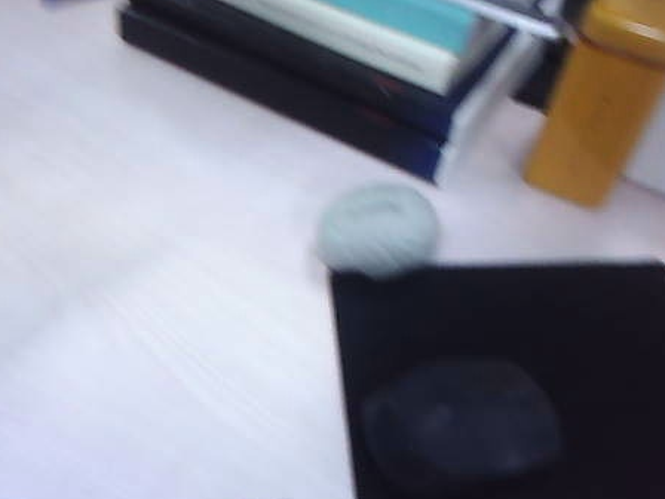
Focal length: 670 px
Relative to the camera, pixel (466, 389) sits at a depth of 13.1 inches.
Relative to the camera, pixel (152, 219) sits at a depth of 17.1 inches.
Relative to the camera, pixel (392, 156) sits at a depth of 18.9 inches.
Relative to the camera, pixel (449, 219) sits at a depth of 18.0 inches.
